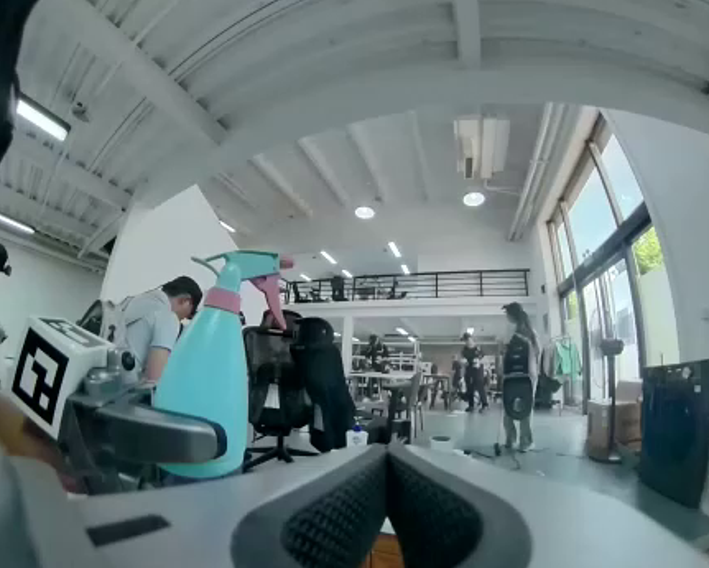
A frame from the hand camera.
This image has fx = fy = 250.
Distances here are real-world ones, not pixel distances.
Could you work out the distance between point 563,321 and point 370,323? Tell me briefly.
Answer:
Point 563,321 and point 370,323 are 16 ft apart.
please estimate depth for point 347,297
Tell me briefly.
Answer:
The distance from the camera to point 347,297 is 24 ft.
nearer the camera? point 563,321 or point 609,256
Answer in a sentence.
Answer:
Point 563,321 and point 609,256 differ in depth, and the closer of them is point 609,256.
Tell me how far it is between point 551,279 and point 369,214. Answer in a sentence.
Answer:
Measured in 3D, the distance from point 551,279 to point 369,214 is 15 ft.
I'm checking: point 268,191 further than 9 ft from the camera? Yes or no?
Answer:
Yes.
